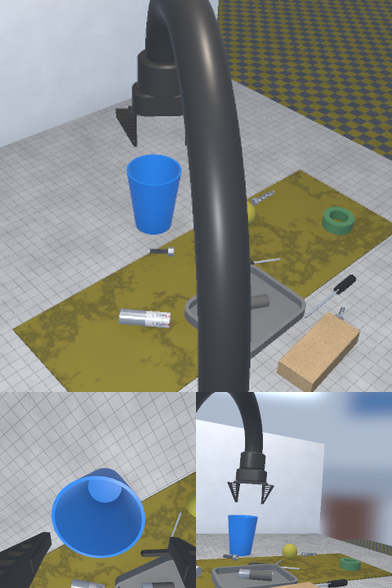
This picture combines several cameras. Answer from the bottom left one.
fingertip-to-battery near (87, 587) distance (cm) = 26
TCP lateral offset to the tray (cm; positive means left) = -9
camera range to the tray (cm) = 30
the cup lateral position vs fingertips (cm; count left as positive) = 2
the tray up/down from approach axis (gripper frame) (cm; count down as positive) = 20
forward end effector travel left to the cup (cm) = 11
